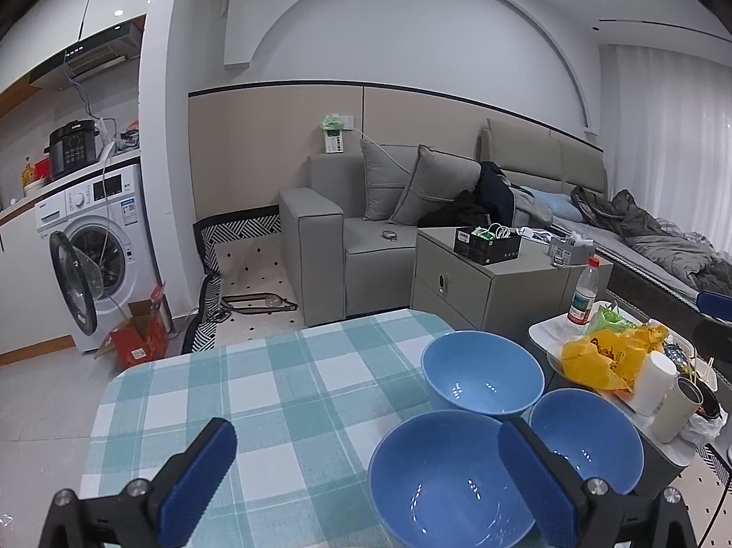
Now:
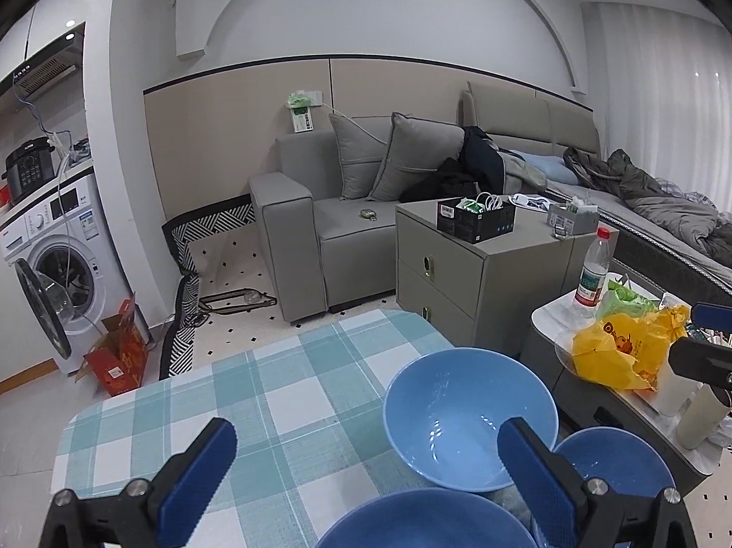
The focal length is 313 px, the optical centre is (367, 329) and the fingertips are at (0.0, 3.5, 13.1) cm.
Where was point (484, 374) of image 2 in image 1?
[492, 351]
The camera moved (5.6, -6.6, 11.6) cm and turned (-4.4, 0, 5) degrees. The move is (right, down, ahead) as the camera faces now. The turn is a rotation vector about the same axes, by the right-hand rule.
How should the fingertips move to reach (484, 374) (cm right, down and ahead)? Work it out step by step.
Match in image 1: (492, 351)
Lens distortion: small
Without the rotation = (492, 351) rotated by (4.4, 0, -5) degrees = (492, 316)
Disparity in y = 316 - 374 = -58 px
Pixels from centre = 316 - 329 = -13 px
Depth = (focal length · move down - pixels from centre · move ahead) / disparity = (313 · (-6.6) - (-13) · 11.6) / (-58) = (-2065.8 - (-150.8)) / (-58) = -1915 / (-58) = 33.0 cm
Right of the camera ≈ 13.1 cm
Down from the camera ≈ 5.1 cm
From the fingertips = (right, down, depth) - fingertips = (13.1, 5.1, 33.0) - (0.0, 3.5, 13.1) = (13.1, 1.6, 19.9) cm
If I closed now, would that point be between the fingertips? no
